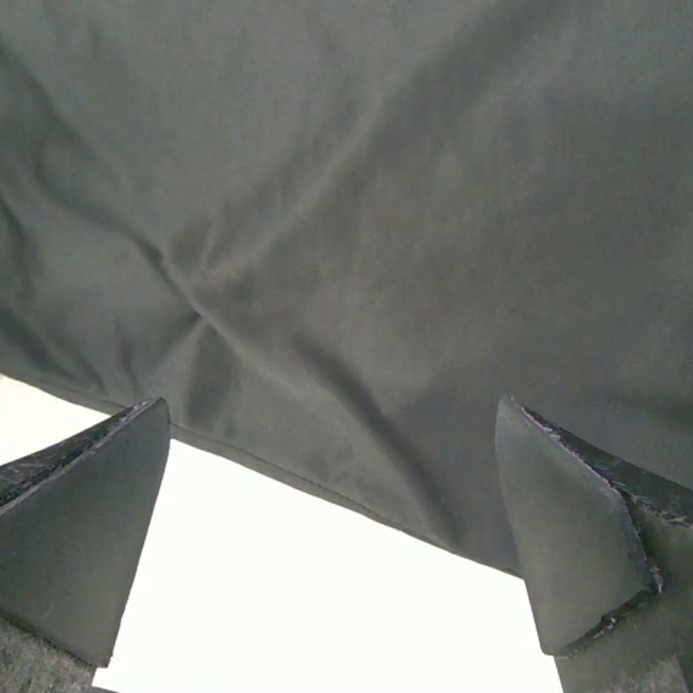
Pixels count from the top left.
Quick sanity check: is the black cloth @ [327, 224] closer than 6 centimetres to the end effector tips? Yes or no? No
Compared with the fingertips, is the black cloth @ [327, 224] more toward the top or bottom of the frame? Top
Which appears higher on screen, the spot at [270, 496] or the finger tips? The finger tips
